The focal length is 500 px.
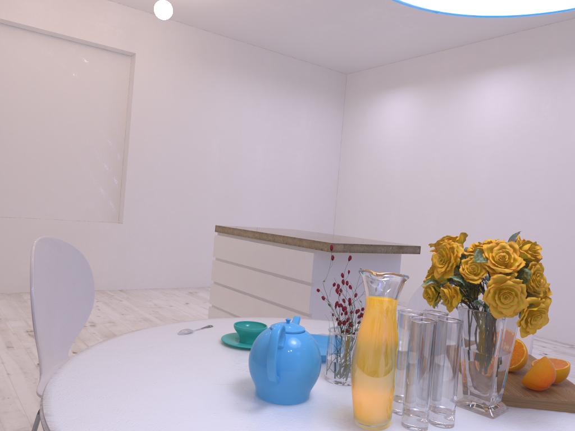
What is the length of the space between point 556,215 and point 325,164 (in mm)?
3054

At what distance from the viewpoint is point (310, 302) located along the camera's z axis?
97.3 inches

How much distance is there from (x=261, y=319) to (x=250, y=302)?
1.34 m

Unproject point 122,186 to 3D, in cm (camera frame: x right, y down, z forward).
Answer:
(-174, -31, 527)

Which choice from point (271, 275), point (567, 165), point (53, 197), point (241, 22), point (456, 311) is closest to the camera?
point (456, 311)

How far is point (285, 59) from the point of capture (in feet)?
20.7

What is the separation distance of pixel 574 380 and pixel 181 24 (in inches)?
194

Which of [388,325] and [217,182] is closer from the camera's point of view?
[388,325]

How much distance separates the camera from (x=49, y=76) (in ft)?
15.8

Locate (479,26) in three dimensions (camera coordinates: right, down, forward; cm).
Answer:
(188, -186, 488)

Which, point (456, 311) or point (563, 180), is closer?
point (456, 311)

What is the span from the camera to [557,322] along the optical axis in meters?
4.49

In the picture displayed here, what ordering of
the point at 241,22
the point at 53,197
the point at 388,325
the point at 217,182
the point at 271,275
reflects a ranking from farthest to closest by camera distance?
the point at 217,182 → the point at 241,22 → the point at 53,197 → the point at 271,275 → the point at 388,325

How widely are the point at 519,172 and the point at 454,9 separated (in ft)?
14.1

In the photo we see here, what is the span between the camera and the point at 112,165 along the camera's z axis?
17.2 ft

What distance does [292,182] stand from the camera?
255 inches

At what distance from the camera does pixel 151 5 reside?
16.6 feet

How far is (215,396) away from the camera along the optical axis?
92cm

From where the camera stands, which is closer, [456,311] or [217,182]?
[456,311]

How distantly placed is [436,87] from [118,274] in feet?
13.4

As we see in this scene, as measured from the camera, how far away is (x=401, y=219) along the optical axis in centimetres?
601

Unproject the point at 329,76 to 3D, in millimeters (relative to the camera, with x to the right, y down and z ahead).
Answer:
(575, -1885, 6753)

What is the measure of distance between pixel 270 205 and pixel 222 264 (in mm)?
3149
